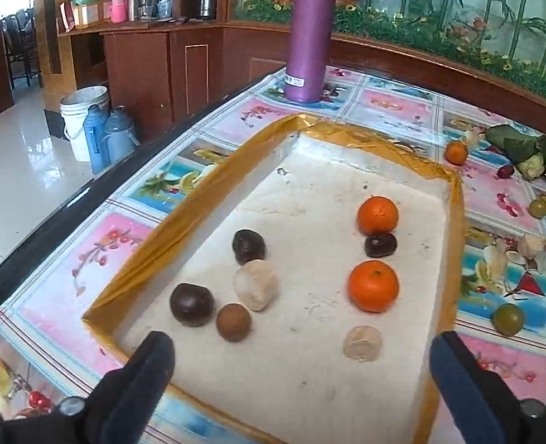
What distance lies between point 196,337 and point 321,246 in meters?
0.12

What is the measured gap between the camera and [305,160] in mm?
356

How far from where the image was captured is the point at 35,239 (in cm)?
25.1

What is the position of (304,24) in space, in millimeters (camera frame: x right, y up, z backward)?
(40, 286, -437)

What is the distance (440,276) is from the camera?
24.2 centimetres

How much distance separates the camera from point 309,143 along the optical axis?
35.8 centimetres

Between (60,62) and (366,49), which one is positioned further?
(60,62)

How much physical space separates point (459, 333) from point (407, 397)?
0.230ft

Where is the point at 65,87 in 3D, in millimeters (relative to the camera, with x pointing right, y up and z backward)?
(-1298, 840, -1728)

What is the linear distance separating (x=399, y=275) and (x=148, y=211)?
21.8 cm

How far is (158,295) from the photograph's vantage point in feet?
0.72

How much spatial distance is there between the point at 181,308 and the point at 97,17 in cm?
192.0

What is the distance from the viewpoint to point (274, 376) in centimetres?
18.4

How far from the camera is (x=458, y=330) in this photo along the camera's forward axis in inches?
8.31

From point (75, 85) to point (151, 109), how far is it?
69.8 cm

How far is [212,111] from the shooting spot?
0.44m

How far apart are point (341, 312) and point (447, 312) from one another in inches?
2.78

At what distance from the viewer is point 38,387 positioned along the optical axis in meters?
0.15

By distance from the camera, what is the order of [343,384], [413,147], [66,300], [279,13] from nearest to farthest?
[343,384]
[66,300]
[413,147]
[279,13]

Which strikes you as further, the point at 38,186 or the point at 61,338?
the point at 38,186

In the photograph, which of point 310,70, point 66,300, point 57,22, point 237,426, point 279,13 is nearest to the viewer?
point 237,426

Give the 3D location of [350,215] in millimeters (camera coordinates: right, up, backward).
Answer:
(69, 6, -299)

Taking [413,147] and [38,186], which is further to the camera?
[38,186]
